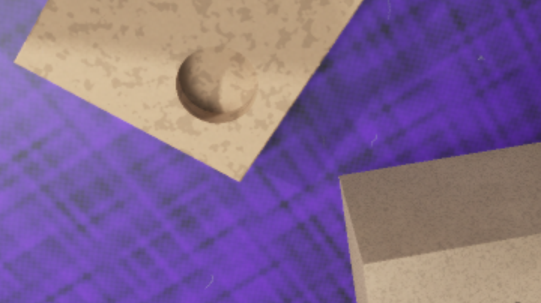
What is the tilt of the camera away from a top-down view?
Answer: 24 deg
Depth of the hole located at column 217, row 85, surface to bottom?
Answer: 0.8 cm
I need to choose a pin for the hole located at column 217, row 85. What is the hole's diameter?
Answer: 2.3 cm
